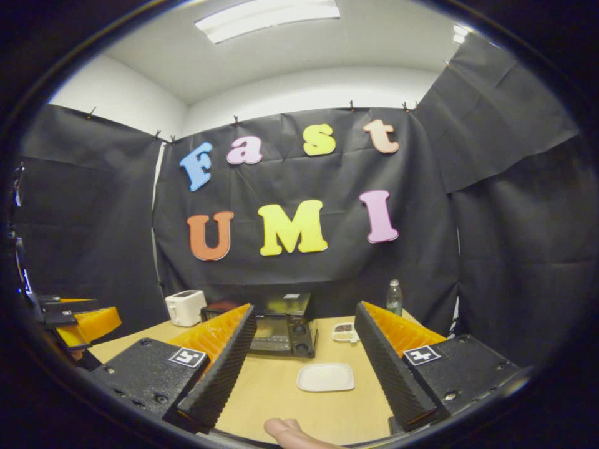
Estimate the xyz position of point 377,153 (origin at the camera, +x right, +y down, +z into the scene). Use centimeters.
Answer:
(47.1, -48.8, 107.4)

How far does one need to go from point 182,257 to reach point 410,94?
2.54 m

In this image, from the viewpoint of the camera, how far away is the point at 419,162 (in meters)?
1.00

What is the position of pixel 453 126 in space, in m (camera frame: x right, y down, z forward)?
(0.833, -0.613, 0.700)

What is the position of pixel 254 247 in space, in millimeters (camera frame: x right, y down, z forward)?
(-243, 140, 1068)

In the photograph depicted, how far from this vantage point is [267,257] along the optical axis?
1.06 meters

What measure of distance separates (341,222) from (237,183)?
658 mm

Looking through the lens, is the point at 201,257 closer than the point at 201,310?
No

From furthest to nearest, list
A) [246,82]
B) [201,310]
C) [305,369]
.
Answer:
[246,82]
[201,310]
[305,369]

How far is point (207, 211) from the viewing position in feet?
3.70

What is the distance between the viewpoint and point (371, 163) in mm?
1069

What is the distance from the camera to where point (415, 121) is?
1.04 metres

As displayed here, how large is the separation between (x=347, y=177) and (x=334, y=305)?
2.585ft

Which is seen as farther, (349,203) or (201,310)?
(349,203)

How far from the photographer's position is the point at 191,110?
1.80 m

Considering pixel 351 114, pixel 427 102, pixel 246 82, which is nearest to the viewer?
pixel 427 102

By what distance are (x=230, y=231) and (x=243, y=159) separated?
511 millimetres

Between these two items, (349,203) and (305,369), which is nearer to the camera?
(305,369)

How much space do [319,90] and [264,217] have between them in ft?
5.12

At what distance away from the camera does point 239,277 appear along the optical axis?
1.03m

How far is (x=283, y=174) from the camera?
1.14m

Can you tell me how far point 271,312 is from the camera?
51.8 centimetres

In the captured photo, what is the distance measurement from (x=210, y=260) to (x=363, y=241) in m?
0.86
